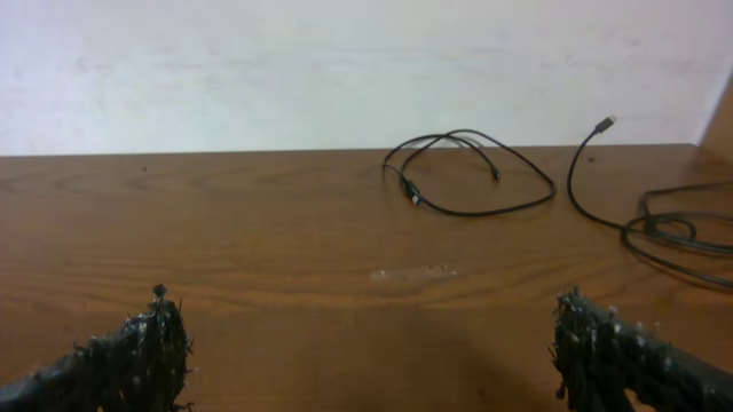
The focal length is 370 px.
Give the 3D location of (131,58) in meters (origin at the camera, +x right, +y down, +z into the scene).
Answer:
(-0.344, -0.216, 0.545)

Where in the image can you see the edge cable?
[657, 223]

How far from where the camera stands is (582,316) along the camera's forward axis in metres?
0.08

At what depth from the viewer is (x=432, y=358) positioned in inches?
10.99

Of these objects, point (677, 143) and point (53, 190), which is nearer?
point (53, 190)

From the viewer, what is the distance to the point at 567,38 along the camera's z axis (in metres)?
0.53

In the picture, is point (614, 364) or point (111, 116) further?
point (111, 116)

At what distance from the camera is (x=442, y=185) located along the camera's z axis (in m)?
0.50

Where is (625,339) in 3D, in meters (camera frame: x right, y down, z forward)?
(0.052, 0.027, 0.072)

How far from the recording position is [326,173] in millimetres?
546

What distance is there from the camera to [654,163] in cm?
54.7

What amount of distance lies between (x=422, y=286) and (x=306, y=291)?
0.11 meters

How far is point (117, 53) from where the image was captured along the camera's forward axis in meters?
0.54

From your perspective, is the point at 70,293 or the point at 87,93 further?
the point at 87,93

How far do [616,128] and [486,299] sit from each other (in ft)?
1.49

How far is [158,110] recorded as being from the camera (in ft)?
1.92

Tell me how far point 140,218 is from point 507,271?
428 mm

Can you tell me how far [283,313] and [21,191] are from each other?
1.551 ft
